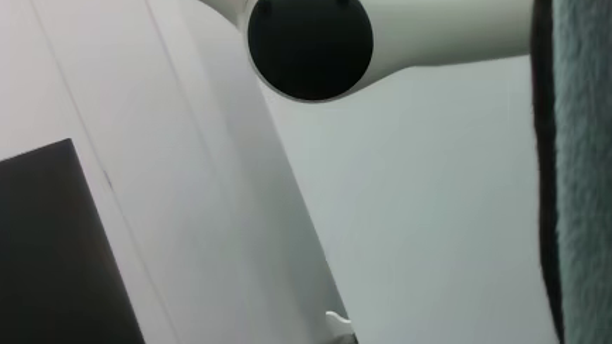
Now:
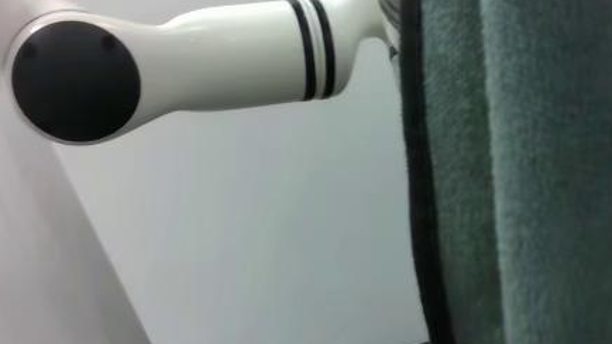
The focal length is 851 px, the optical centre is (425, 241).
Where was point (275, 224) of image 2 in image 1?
[474, 194]
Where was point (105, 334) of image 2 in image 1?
[290, 284]
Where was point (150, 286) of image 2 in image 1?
[346, 247]
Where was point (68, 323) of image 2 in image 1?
[258, 271]
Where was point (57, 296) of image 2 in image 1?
[250, 245]
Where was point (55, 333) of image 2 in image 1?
[247, 279]
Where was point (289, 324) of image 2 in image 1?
[480, 297]
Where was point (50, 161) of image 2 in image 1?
[251, 117]
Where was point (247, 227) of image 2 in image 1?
[445, 195]
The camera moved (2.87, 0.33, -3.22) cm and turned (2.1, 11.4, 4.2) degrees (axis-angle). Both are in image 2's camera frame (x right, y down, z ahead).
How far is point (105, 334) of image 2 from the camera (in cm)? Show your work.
Match in image 1: (290, 284)
Lens distortion: small
Corrected for the turn = (290, 284) rotated by (-2.1, -11.4, -4.2) degrees = (113, 335)
Shift in x = 113 - 105 = 8 px, too small to triangulate
Depth ≈ 278.5 cm
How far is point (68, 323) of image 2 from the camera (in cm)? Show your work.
Match in image 1: (258, 271)
Lens distortion: small
Corrected for the turn = (258, 271) rotated by (-2.1, -11.4, -4.2) degrees = (76, 325)
Shift in x = 76 - 68 = 8 px, too small to triangulate
Depth ≈ 258.5 cm
